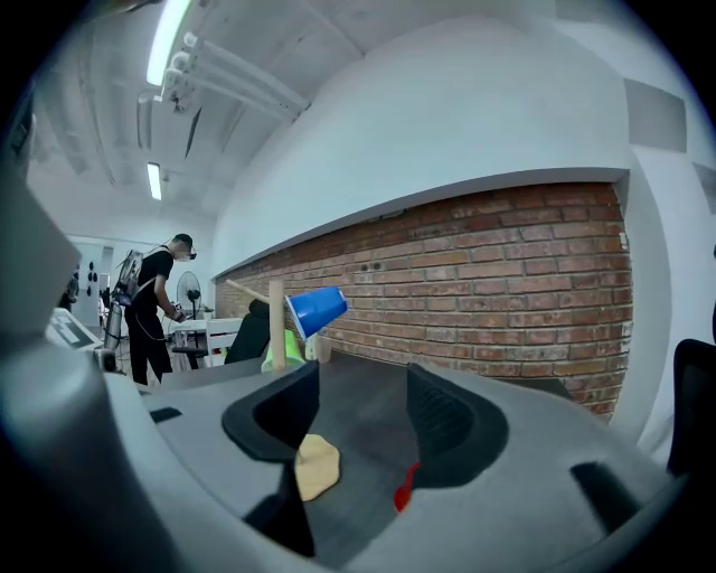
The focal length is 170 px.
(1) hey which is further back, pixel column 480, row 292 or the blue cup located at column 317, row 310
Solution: Pixel column 480, row 292.
